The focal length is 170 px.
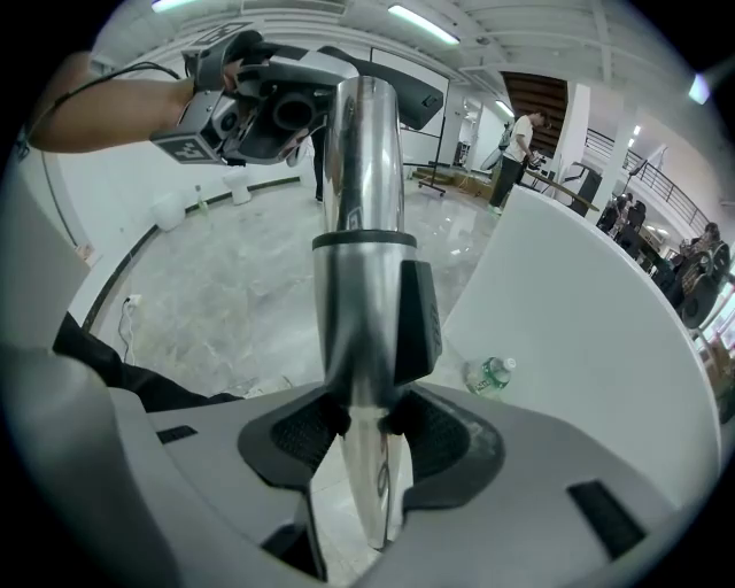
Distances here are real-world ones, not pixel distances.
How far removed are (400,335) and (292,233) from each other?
4.753 feet

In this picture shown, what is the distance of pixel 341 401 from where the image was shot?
3.30 inches

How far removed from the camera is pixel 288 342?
63.8 cm

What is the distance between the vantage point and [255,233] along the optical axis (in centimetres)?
128.6

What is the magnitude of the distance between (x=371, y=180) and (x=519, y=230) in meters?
0.460

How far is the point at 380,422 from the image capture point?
82mm

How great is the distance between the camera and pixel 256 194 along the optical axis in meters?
2.228

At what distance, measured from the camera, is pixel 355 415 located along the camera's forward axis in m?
0.082

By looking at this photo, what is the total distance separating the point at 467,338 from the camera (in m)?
0.589

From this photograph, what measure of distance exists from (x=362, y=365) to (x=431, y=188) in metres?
3.593

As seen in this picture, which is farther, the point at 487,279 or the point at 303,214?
the point at 303,214

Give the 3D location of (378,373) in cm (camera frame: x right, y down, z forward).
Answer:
(0.4, 3.8, 7.9)

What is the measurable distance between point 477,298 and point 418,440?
0.555 meters

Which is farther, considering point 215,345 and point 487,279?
point 215,345

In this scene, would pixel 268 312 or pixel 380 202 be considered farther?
pixel 268 312

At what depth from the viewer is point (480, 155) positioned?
3.503m

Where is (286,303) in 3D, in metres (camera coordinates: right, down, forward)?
(-0.393, 0.043, 0.775)
